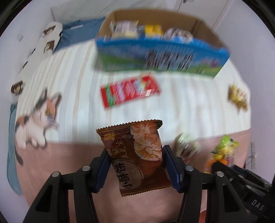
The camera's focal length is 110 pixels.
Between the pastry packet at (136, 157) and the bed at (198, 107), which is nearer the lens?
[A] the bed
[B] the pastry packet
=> B
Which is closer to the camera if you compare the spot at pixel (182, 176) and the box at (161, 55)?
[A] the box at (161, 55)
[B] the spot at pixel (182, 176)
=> B
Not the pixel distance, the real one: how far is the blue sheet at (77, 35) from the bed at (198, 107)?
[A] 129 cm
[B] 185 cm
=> A
